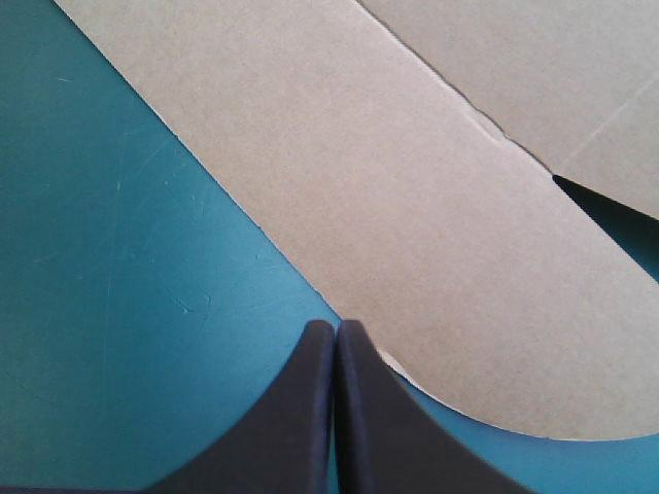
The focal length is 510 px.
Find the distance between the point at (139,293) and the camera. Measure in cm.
I'd estimate 22.0 centimetres.
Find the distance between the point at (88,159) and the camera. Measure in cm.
I'd estimate 23.6 centimetres.
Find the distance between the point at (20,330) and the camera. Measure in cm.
I'd estimate 21.8 centimetres.
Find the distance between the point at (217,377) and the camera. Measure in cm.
I'd estimate 20.9 centimetres.
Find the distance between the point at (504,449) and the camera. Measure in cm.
I'd estimate 19.9 centimetres.
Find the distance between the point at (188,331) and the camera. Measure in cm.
I'd estimate 21.5 centimetres.
